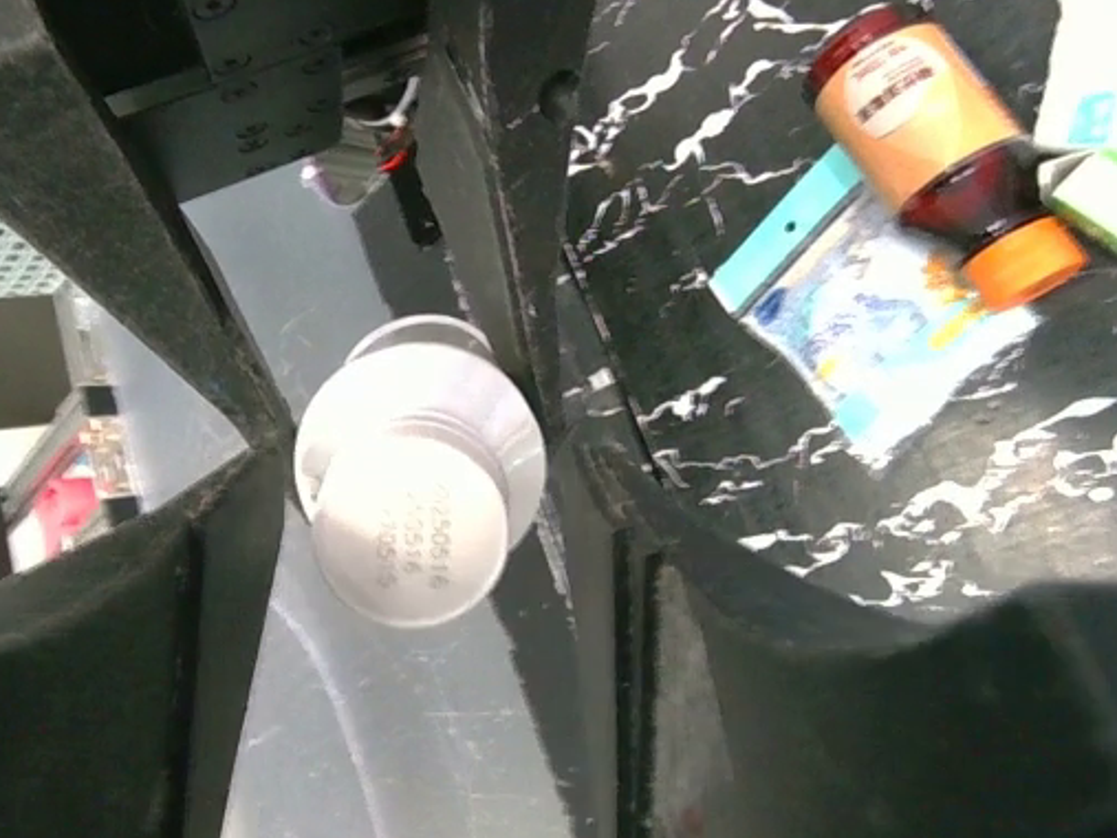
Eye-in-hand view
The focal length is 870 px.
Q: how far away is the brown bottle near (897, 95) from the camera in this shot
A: 26.4 cm.
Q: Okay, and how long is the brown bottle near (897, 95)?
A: 10.1 cm.
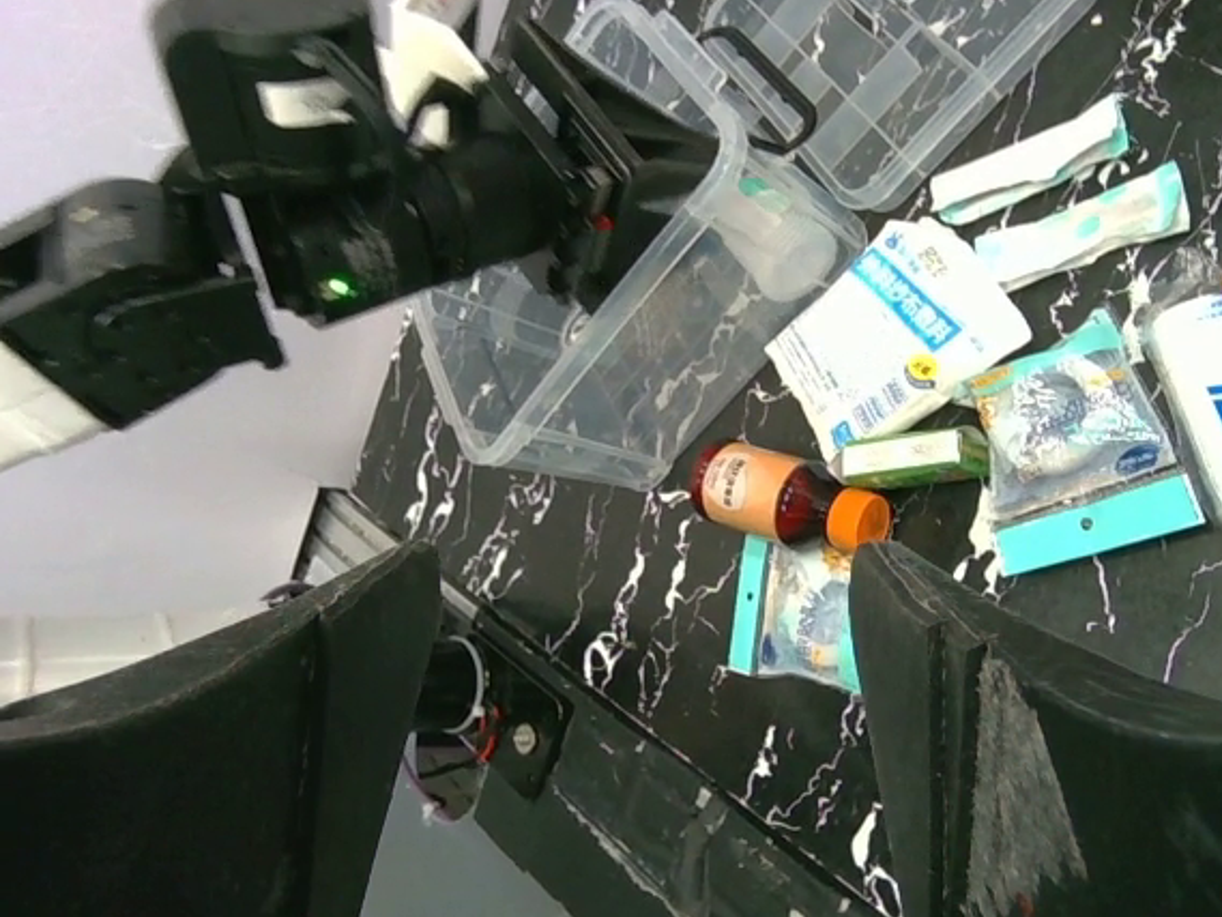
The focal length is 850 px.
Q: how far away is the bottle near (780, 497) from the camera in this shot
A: 39.7 cm.
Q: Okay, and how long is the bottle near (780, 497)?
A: 10.2 cm.
